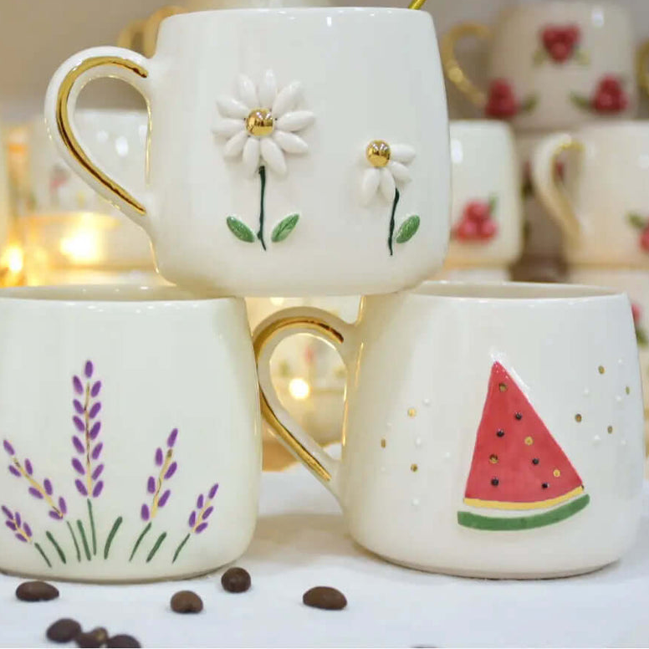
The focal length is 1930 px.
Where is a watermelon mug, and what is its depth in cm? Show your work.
Location: (482, 424)
Edges: (260, 374), (641, 464)
Span in pixels = sqrt((641 - 260)^2 + (464 - 374)^2) = 391 px
Physical span ≈ 12.4 cm
Depth = focal length * physical span / span in pixels = 1930 * 12.4 / 391 = 61.2 cm
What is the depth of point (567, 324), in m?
0.609
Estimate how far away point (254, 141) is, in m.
0.600
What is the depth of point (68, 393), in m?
0.591
